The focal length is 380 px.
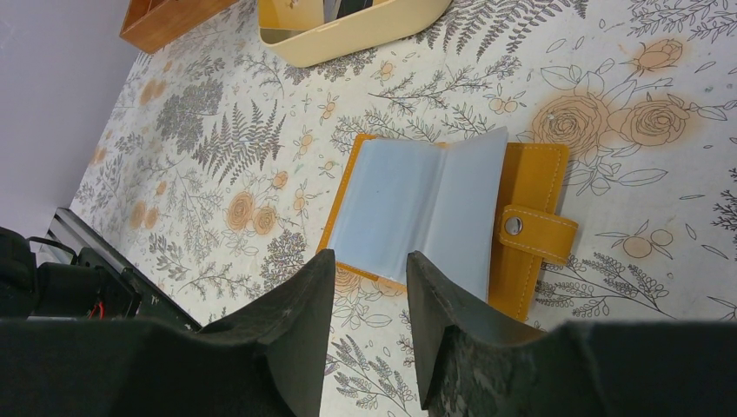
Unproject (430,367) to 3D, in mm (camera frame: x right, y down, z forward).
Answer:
(14, 36, 87)

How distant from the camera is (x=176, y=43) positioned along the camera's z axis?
22.67 inches

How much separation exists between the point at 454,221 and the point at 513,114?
0.271 ft

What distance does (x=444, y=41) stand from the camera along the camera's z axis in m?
0.28

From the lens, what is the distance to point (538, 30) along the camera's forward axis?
0.24 m

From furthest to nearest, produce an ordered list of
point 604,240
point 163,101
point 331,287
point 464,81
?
1. point 163,101
2. point 464,81
3. point 604,240
4. point 331,287

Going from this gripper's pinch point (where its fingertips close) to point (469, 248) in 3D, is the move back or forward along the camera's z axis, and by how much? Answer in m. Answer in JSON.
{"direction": "forward", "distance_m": 0.049}

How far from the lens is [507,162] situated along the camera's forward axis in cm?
21.6

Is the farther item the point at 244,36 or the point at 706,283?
the point at 244,36

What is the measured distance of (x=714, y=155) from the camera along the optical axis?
176 mm

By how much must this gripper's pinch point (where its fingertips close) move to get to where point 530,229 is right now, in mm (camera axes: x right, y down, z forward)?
(80, -10, 38)

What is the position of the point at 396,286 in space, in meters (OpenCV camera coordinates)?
(0.016, 0.048, 0.247)

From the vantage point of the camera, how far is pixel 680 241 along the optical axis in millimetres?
174

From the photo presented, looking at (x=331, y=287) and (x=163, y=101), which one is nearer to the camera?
(x=331, y=287)

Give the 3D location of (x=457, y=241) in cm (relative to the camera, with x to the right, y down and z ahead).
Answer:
(4.7, 1.6, 20.9)

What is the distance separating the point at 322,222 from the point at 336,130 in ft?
0.27

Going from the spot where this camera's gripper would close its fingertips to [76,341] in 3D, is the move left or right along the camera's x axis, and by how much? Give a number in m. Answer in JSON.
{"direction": "left", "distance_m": 0.025}

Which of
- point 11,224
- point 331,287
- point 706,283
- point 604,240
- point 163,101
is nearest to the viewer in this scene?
point 331,287

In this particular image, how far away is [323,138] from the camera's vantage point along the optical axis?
0.33 meters

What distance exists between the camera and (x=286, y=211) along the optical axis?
330 mm

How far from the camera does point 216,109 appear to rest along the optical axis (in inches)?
17.65

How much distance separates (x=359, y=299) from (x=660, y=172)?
19.0 centimetres

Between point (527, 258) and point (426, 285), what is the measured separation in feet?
0.37

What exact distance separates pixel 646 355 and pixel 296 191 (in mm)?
314

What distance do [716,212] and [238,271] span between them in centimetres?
33.4

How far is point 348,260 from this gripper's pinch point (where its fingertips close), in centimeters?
11.5

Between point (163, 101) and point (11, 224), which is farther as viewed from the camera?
point (11, 224)
